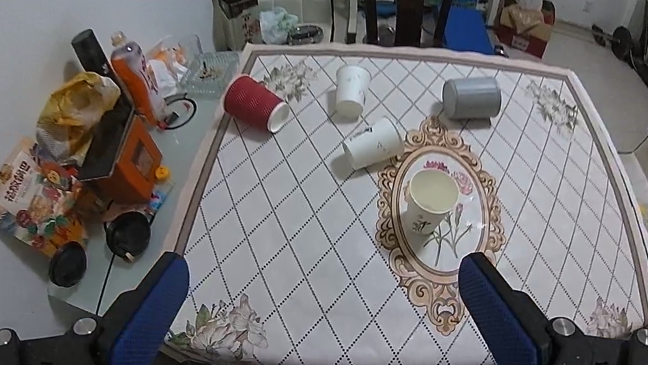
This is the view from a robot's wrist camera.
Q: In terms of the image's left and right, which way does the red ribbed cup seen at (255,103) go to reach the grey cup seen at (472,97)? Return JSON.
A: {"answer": "right"}
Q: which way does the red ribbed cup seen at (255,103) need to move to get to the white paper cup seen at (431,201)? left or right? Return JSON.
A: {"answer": "right"}
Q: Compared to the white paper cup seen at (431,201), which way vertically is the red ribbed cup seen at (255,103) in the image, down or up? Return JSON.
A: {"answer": "up"}
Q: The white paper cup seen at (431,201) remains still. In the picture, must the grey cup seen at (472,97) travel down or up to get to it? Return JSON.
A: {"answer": "down"}
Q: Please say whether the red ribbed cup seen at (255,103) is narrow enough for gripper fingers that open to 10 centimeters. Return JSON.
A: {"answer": true}
